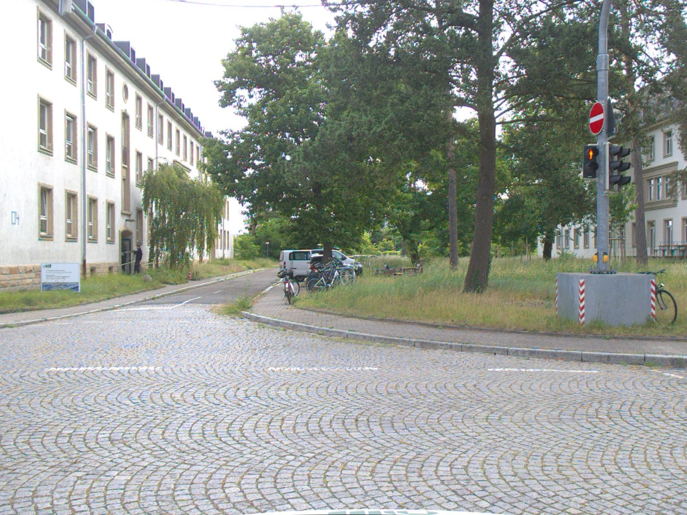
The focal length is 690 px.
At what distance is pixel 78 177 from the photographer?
33.0m

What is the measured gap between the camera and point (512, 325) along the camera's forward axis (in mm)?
13454

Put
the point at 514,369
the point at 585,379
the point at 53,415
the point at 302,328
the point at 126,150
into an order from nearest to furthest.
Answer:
the point at 53,415, the point at 585,379, the point at 514,369, the point at 302,328, the point at 126,150

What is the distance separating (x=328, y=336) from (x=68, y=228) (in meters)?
23.0

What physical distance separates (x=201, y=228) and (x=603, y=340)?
3555cm

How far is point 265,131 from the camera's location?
30.7 m

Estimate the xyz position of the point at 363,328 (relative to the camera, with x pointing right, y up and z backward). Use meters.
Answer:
(0.42, -1.40, -14.35)

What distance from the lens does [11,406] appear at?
7.00 m

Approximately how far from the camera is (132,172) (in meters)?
42.2

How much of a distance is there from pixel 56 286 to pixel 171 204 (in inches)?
763

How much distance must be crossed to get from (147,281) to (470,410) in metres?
27.7

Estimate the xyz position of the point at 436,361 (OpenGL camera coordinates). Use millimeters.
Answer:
(1322, -1419, -9915)

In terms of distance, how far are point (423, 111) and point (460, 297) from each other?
15.8 ft

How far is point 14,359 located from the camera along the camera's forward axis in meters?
10.4

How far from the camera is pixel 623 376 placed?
876 cm

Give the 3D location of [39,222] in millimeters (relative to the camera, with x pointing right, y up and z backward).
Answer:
(-12429, 1383, -28410)

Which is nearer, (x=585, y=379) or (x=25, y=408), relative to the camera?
(x=25, y=408)

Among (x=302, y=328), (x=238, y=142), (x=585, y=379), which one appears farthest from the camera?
(x=238, y=142)

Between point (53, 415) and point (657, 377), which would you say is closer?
point (53, 415)

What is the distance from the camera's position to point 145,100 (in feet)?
150

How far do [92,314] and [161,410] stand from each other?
13.5m

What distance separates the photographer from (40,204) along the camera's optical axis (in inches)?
1121

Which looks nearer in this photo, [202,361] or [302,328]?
[202,361]
